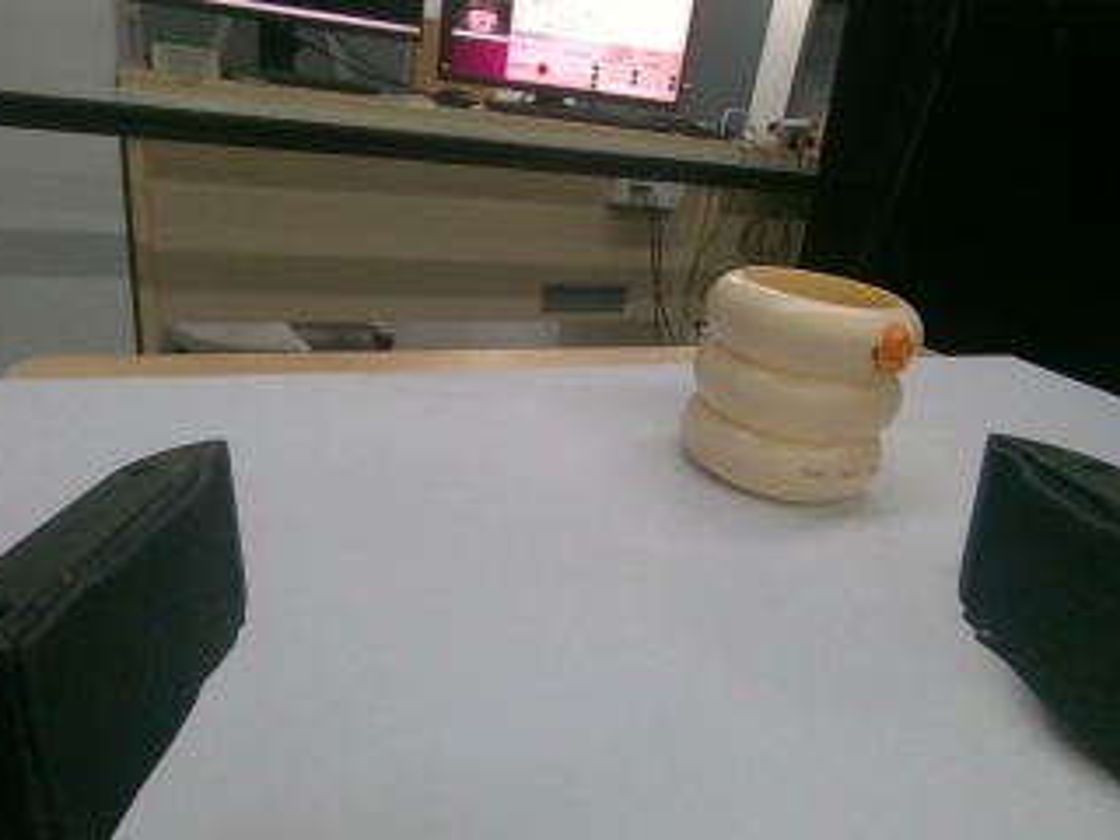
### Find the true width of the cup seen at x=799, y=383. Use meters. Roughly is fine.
0.10 metres

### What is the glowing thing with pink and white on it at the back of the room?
It is a computer monitor that is switched on.

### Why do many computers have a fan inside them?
The fan moves air over hot parts such as the processor to keep them from overheating.

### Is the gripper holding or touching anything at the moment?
No, the gripper's jaws are open and not holding anything.

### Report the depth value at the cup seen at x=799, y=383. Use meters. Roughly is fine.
0.35 metres

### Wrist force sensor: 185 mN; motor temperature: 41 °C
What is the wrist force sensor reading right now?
185 mN

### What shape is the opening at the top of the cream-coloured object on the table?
Round

